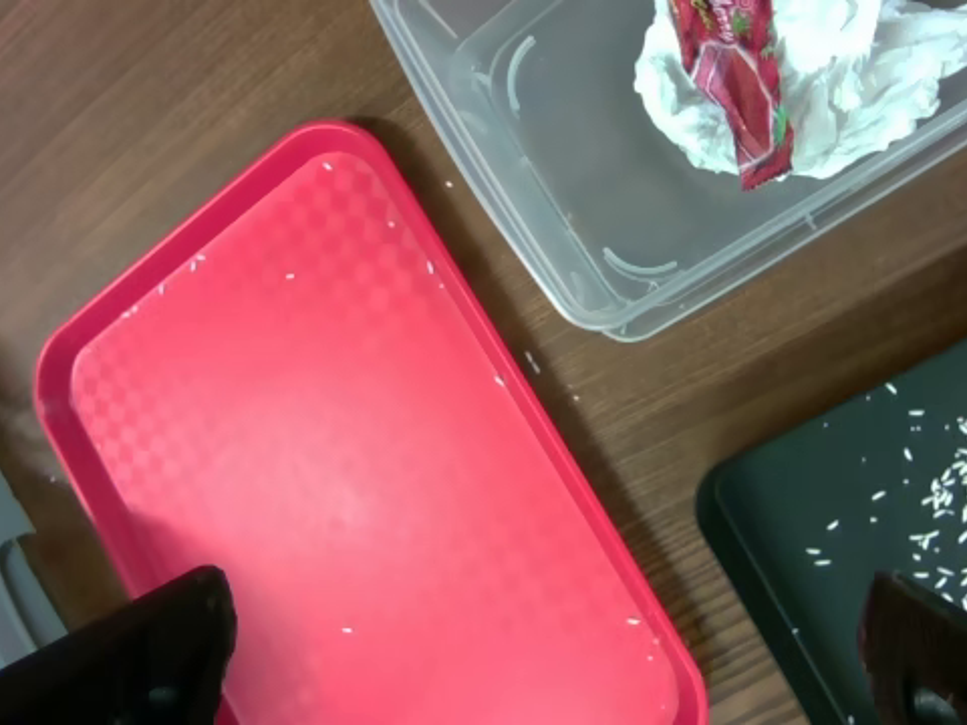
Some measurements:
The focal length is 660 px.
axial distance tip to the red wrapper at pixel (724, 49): 10.1 in
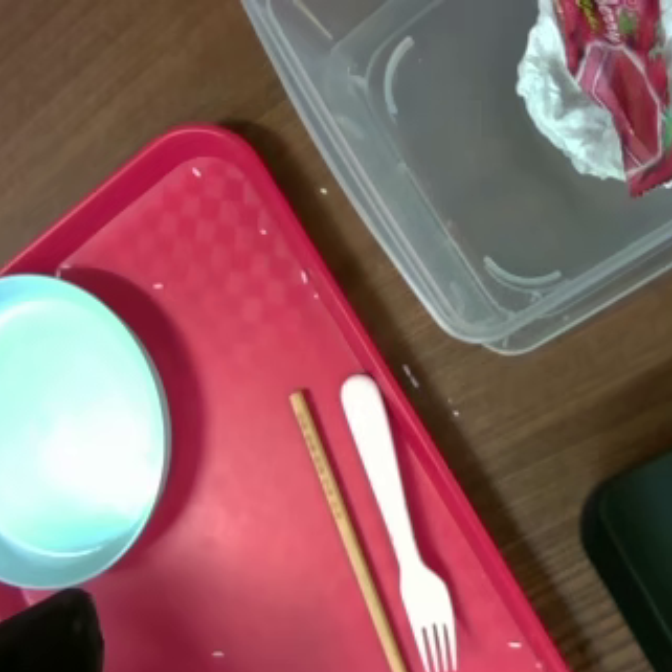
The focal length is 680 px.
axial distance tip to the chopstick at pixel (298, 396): 10.3 in
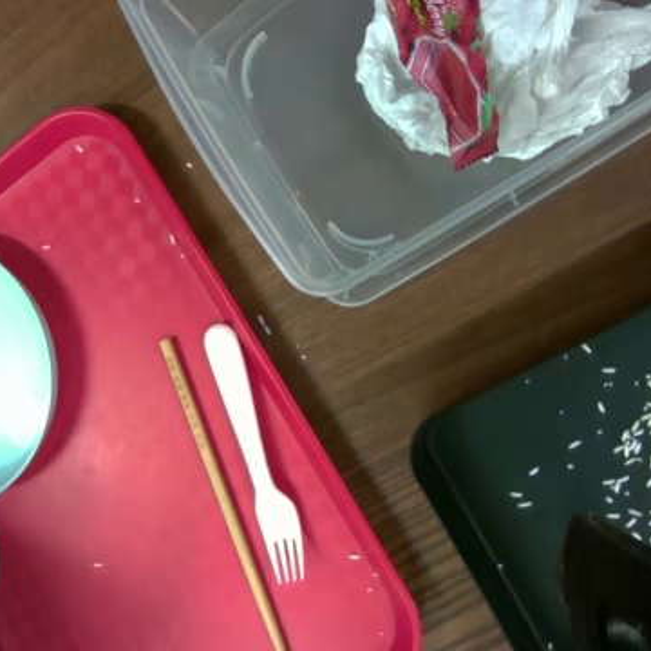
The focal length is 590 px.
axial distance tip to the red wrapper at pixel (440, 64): 9.8 in
